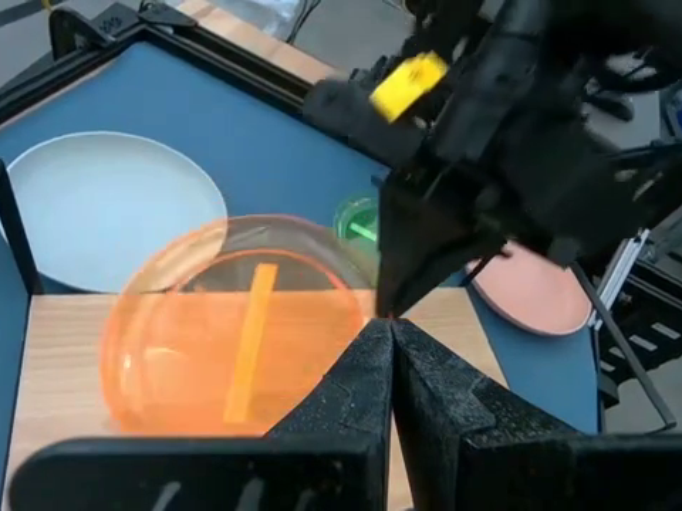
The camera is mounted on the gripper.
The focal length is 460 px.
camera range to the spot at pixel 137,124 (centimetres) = 54
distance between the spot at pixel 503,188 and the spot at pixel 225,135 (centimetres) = 45
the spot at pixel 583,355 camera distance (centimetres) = 57
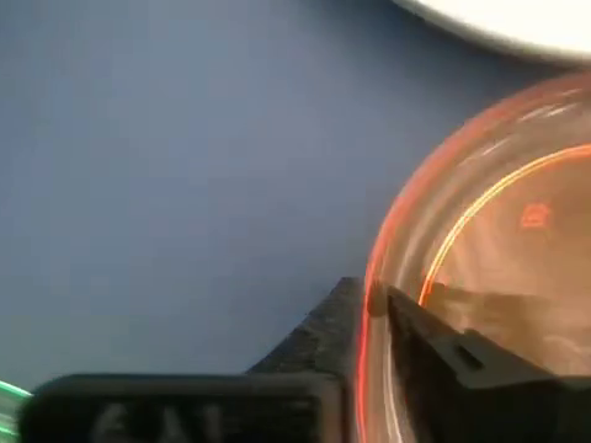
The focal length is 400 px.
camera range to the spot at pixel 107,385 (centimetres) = 4
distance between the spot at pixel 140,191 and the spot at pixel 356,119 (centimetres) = 6
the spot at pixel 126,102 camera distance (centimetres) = 12
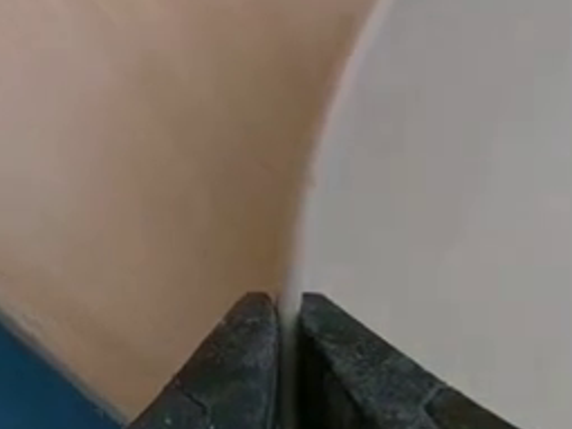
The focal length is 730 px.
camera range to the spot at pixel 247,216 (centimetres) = 14
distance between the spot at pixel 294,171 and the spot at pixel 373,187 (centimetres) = 4
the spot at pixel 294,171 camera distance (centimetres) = 15
